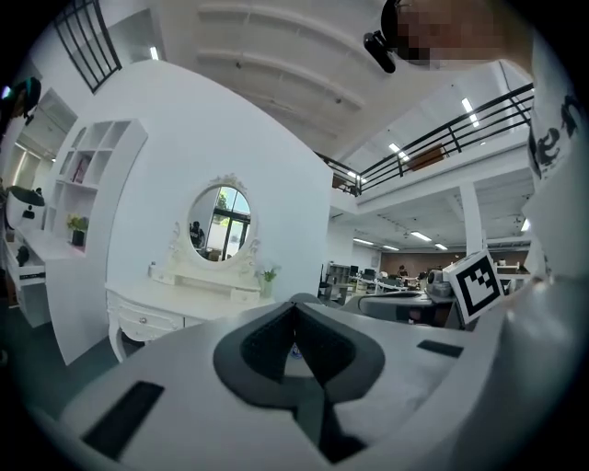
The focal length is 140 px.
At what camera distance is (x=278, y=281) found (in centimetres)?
106.8

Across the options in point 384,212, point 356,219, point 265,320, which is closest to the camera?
point 265,320

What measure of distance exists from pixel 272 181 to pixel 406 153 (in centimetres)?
324.8

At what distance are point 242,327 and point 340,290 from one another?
16.335 ft

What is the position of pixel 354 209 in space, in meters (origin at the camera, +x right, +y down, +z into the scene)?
(1.599, -0.705, 3.506)

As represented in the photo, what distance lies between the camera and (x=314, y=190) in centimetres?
124.6

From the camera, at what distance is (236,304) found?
747mm

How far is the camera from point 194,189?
2.804ft

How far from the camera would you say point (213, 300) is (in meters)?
0.715

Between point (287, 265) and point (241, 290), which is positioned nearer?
point (241, 290)

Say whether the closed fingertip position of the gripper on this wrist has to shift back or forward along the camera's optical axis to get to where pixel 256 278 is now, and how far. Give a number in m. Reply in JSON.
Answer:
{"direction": "forward", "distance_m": 0.875}

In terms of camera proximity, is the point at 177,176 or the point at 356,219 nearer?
the point at 177,176

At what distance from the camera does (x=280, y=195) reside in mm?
1108

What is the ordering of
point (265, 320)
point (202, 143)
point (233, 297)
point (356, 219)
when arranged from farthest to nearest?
point (356, 219) > point (202, 143) > point (233, 297) > point (265, 320)

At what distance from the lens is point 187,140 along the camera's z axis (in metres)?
0.827

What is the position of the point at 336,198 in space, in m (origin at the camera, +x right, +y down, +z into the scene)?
(1.039, -0.938, 3.334)

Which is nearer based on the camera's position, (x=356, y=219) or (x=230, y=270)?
(x=230, y=270)

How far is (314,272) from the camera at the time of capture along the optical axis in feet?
3.980

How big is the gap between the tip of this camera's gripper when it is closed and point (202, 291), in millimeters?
964

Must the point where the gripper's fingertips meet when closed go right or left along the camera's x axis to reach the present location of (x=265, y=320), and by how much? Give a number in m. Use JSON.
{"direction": "left", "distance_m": 0.026}

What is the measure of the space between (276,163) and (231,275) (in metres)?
0.974

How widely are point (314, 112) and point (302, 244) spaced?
448.0 centimetres

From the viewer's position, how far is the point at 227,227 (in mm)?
975

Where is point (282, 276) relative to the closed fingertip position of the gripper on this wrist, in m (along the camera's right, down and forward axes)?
(-0.103, 0.275, 0.977)

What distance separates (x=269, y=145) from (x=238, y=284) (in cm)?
115.6

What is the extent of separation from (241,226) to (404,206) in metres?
3.074

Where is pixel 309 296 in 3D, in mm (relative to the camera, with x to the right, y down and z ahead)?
(131, 539, 1162)
